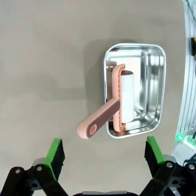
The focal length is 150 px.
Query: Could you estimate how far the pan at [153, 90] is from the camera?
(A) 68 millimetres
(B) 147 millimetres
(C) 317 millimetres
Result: (C)
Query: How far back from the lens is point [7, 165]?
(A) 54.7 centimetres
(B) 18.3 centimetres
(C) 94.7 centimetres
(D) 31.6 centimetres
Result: (D)
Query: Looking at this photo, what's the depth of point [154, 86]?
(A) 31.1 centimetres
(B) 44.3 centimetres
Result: (A)
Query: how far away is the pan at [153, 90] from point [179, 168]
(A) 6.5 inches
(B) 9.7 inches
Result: (B)
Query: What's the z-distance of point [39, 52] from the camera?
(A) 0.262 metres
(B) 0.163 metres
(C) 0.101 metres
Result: (A)
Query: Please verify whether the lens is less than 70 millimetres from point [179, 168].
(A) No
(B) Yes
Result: (A)
